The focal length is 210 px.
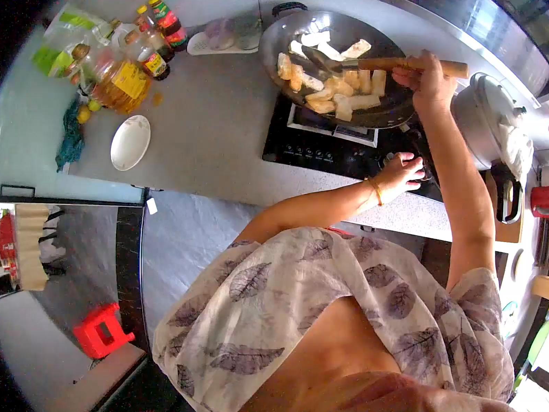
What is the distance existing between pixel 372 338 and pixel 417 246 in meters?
1.44

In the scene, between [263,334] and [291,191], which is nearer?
[263,334]

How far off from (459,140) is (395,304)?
0.23 m

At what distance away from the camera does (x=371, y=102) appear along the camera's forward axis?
0.44 metres

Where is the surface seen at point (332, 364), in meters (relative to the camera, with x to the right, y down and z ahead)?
(0.041, 0.120, 0.126)

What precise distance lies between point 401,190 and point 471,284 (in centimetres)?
24.6

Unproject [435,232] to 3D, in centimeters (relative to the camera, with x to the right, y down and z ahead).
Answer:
(46.8, 7.2, 49.3)

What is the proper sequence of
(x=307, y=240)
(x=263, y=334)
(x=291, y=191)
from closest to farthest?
(x=263, y=334) < (x=307, y=240) < (x=291, y=191)

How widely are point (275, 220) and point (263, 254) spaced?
106 millimetres

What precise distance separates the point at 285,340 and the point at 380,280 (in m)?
0.13

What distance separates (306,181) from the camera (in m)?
0.51

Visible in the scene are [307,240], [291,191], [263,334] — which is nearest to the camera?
[263,334]

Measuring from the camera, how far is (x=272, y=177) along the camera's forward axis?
52.1 cm

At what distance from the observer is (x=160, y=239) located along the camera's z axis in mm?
1355

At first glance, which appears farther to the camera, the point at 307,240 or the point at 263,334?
the point at 307,240

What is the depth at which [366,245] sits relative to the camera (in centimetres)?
27.6

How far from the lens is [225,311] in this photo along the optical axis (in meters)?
0.17

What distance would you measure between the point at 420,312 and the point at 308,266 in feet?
0.43

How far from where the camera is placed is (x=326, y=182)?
0.51m

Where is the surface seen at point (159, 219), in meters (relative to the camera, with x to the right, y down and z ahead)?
(-0.829, 0.081, 1.373)

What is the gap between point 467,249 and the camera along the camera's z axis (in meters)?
0.20

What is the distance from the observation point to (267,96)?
0.54 metres
